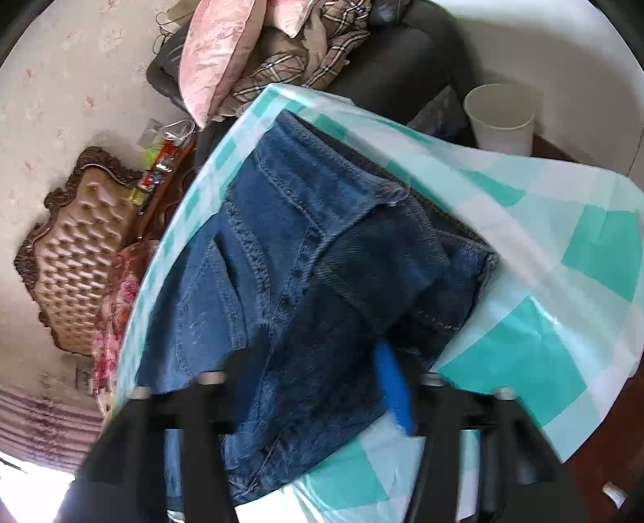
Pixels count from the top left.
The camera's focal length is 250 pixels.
Under 34cm from the camera, the white bin at <501, 115>?
A: No B: Yes
A: No
The surface at <386, 137> is how far from the camera?
A: 10.3cm B: 16.5cm
B: 16.5cm
Give me the depth of the surface at <410, 122>.
A: 24.8cm B: 59.7cm C: 38.5cm
B: 59.7cm
Compare the depth of the surface at <115, 317> and the surface at <356, 272>. Which is farther?
A: the surface at <356, 272> B: the surface at <115, 317>
B: the surface at <115, 317>
